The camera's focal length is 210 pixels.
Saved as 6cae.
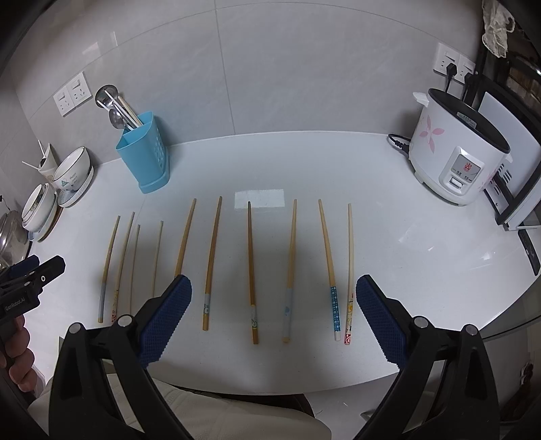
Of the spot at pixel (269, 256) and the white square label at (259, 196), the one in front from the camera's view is the spot at pixel (269, 256).
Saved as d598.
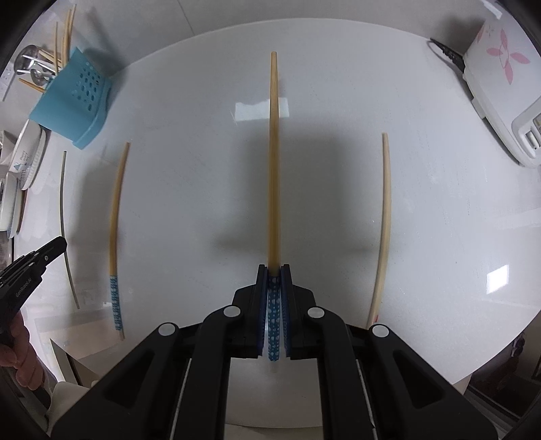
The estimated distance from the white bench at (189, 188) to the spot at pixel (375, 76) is 0.25 m.
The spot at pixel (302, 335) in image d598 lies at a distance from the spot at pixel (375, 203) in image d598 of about 0.13 m.
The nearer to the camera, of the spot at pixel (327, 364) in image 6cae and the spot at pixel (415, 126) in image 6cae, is the spot at pixel (327, 364) in image 6cae.
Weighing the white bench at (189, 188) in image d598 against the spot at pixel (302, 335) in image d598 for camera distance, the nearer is the spot at pixel (302, 335) in image d598.
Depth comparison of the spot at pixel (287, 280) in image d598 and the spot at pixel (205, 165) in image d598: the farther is the spot at pixel (205, 165) in image d598.
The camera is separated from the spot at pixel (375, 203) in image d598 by 0.17 m.
